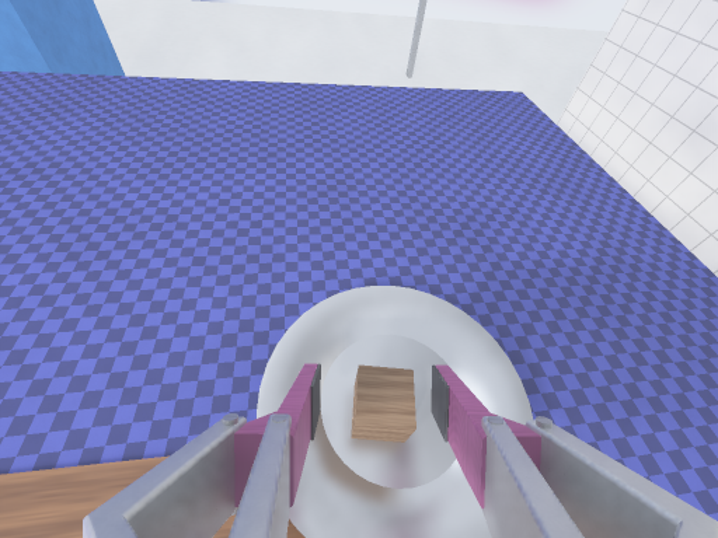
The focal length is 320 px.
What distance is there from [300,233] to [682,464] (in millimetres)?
306

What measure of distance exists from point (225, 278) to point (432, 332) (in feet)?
0.54

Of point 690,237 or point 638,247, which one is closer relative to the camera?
point 638,247

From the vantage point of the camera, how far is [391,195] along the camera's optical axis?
0.34 metres

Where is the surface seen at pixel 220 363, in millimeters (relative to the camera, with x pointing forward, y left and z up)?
(209, 90, -61)

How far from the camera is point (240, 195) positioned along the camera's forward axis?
317mm

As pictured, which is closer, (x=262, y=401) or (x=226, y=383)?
(x=262, y=401)

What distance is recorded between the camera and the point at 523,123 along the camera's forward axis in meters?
0.48

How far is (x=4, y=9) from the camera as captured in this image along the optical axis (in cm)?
87.8

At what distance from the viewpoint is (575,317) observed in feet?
0.84

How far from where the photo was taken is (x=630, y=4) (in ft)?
1.57

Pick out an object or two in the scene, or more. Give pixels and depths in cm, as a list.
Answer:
- plate (377,470): 17.3 cm
- block (383,404): 16.5 cm

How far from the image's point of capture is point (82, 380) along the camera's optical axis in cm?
19.5

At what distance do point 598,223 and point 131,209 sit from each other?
461 mm

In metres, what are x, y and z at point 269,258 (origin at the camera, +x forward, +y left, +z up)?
(0.269, 0.074, 0.009)

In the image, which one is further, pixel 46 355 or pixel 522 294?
pixel 522 294

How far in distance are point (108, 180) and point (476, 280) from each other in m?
0.36

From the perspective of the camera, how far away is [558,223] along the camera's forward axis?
333 millimetres
